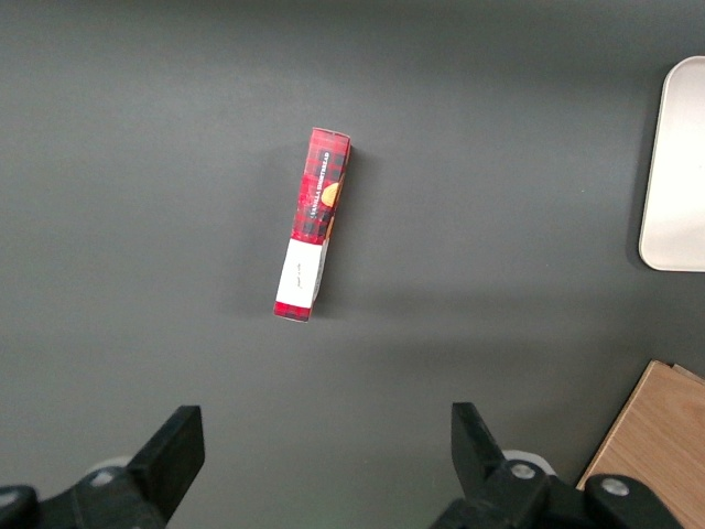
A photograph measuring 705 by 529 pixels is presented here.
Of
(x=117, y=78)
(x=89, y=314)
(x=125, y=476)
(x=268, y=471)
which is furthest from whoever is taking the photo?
(x=268, y=471)

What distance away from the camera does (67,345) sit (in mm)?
568

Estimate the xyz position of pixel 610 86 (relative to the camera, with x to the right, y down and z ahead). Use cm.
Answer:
(31.2, -22.4, 51.8)

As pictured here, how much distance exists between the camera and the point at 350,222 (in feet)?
1.787

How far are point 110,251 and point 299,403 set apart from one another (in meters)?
0.318

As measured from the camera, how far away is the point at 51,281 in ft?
1.805

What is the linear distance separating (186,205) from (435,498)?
1.832 ft

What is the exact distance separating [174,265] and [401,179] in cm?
31.0

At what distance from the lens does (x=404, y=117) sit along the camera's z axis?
519mm

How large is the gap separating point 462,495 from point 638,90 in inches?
24.82

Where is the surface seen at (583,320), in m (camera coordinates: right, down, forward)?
(0.307, 0.067, 0.572)

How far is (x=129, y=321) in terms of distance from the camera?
563 millimetres

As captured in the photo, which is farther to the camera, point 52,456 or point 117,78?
point 52,456

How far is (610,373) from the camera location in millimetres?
588

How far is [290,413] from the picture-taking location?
59.4 cm

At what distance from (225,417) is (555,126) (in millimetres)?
579

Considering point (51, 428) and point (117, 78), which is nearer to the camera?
point (117, 78)

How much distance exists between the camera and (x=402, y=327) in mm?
571

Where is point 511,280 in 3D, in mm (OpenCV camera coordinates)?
(205, 13, 560)

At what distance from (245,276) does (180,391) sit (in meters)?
0.198

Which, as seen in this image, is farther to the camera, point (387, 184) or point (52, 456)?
point (52, 456)

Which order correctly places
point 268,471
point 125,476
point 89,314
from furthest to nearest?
1. point 268,471
2. point 89,314
3. point 125,476

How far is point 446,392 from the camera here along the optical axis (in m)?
0.603
